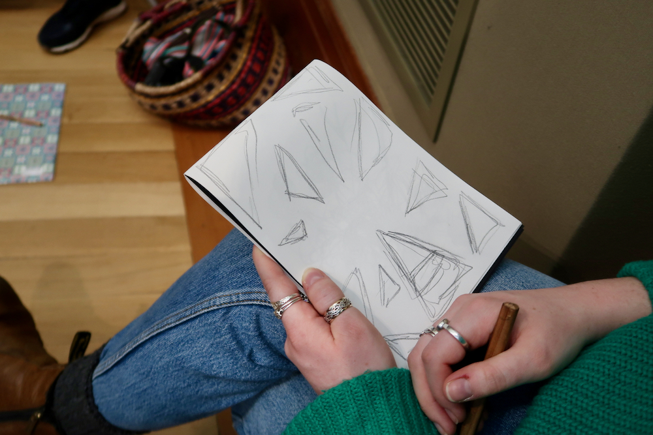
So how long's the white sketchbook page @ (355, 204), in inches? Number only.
7.9
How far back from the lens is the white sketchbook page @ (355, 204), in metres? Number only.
0.366
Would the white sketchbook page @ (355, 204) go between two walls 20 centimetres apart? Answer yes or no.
yes
